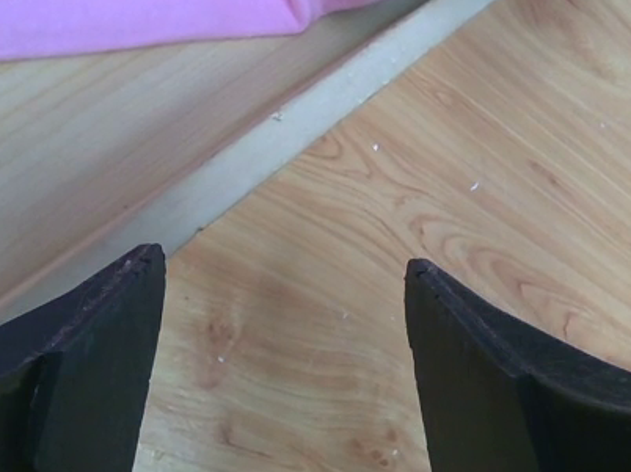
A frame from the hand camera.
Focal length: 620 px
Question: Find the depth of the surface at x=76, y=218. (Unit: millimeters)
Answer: 203 mm

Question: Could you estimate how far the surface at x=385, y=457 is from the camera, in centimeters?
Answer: 26.8 cm

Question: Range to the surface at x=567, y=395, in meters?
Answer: 0.070 m

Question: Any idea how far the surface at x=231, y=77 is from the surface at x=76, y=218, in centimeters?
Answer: 8.3 cm

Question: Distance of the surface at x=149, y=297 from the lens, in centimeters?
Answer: 13.6 cm

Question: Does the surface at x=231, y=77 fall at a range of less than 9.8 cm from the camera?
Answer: no

